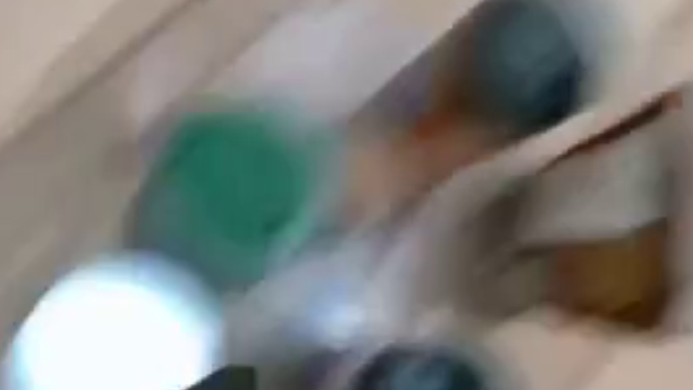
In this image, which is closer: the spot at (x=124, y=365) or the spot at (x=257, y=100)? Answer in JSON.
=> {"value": "spot at (x=124, y=365)"}
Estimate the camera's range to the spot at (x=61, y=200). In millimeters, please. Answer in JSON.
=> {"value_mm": 300}
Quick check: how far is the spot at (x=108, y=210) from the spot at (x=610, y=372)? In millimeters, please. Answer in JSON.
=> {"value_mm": 214}
